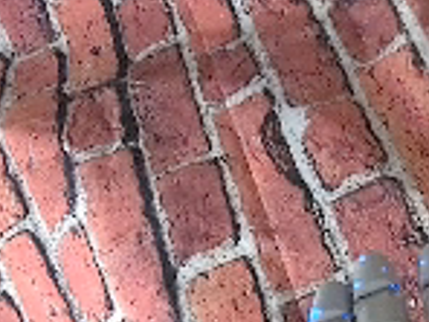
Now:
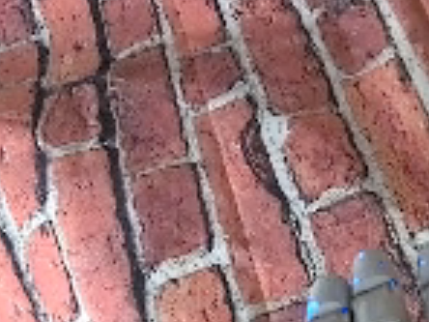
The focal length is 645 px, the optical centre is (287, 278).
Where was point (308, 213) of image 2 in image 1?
[330, 201]
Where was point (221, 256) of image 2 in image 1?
[248, 247]
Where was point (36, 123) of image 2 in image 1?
[61, 128]
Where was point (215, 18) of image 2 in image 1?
[229, 15]
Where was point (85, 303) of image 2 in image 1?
[119, 300]
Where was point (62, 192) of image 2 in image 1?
[90, 195]
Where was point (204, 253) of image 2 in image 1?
[231, 246]
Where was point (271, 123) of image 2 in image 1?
[289, 114]
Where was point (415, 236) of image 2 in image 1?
out of view
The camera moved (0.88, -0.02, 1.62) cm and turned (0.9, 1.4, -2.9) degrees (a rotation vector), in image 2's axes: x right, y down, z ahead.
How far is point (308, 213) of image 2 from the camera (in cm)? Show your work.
Same point in image 1: (330, 201)
Lens distortion: small, but non-square pixels can throw off triangulation
Depth ≈ 51.9 cm
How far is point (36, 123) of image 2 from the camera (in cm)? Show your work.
Same point in image 1: (61, 128)
Lens distortion: small, but non-square pixels can throw off triangulation
Depth ≈ 60.5 cm
